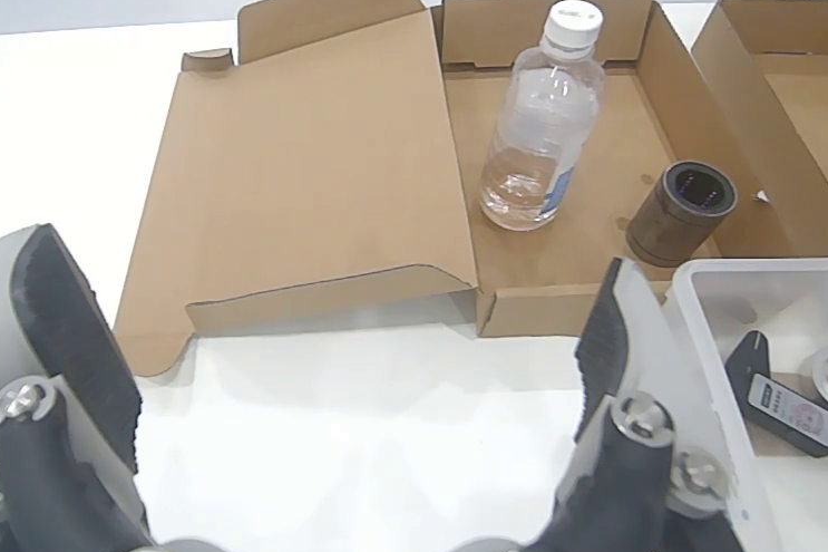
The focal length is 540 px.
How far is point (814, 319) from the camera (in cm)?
36.0
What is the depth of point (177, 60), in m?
0.587
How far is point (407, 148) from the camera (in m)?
0.421
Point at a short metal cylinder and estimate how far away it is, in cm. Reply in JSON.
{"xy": [692, 195], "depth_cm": 38.7}
